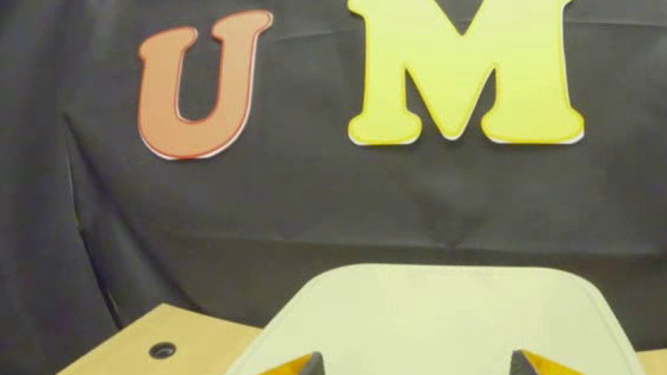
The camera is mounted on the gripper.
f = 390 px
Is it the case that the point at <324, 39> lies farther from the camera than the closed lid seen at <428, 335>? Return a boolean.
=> True
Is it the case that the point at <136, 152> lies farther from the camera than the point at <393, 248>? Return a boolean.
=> True
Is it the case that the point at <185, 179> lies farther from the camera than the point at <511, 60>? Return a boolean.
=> True
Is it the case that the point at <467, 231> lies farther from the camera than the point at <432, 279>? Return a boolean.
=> True
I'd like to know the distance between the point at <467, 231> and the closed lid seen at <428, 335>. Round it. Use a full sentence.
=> The Euclidean distance from the point at <467, 231> to the closed lid seen at <428, 335> measures 38cm.
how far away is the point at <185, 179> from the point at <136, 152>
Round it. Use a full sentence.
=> The point at <136, 152> and the point at <185, 179> sit about 15cm from each other.
